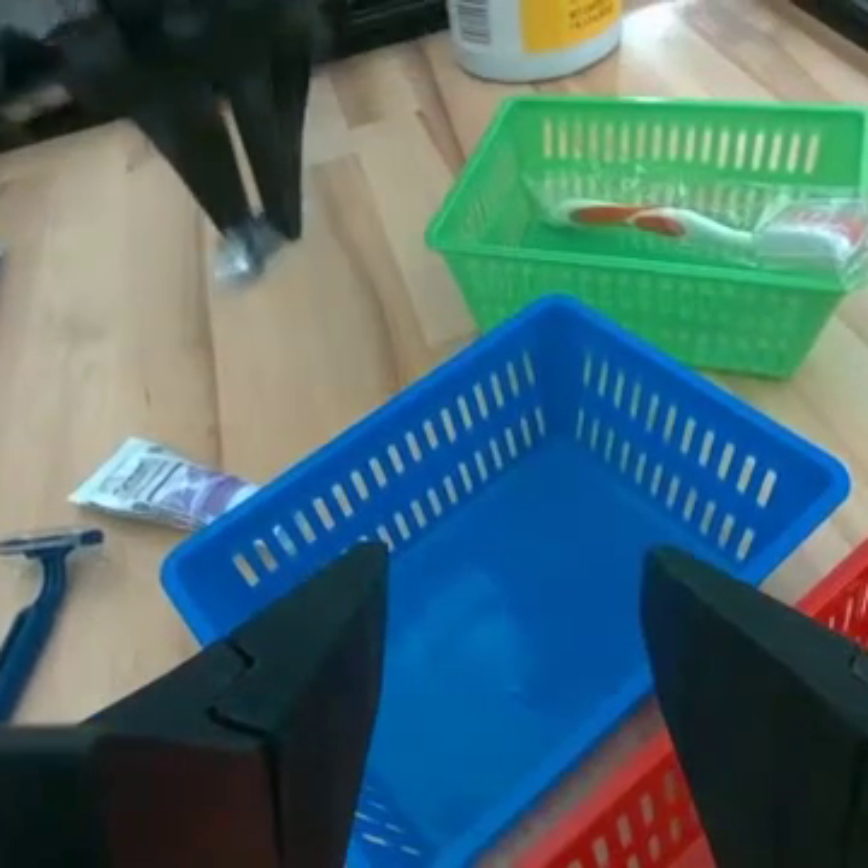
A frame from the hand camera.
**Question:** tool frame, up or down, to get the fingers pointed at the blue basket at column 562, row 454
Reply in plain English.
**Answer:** In the tool frame, the vertical direction toward the blue basket at column 562, row 454 is down.

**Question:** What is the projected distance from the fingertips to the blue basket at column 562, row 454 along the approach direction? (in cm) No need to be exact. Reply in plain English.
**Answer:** The axial distance from the jaws to the blue basket at column 562, row 454 is 17 cm.

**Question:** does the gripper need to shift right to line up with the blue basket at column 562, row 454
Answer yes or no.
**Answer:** Yes.

